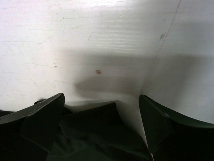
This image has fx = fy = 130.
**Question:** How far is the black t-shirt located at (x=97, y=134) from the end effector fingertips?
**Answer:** The gap from the gripper tips to the black t-shirt located at (x=97, y=134) is around 5.8 cm.

